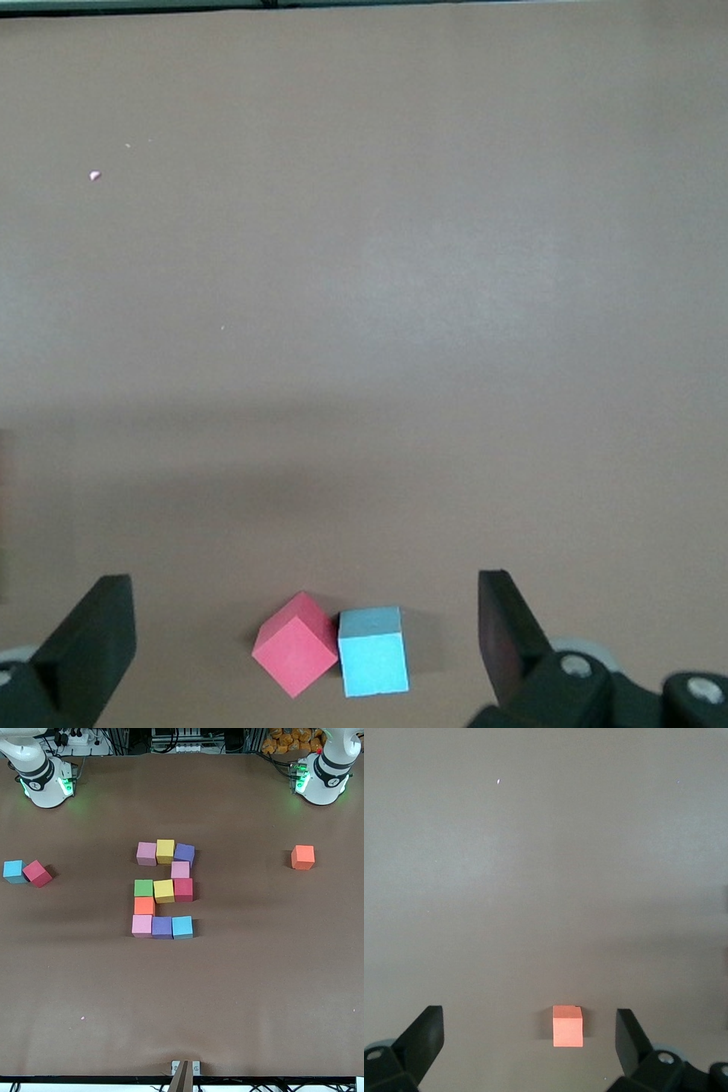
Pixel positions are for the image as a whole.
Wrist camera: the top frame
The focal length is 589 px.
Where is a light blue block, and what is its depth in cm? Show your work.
Position in the image: (375, 653)
Edges: (340, 655), (405, 648)
Apparent size = √((405 − 340)² + (655 − 648)²) = 65 px
Real size ≈ 6.3 cm
Distance = focal length × real size / apparent size = 589 × 6.3 / 65 = 57.1 cm
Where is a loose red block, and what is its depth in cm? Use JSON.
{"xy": [298, 642], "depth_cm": 55.8}
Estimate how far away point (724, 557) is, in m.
0.597
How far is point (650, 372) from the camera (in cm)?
59.0
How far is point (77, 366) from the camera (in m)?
0.605
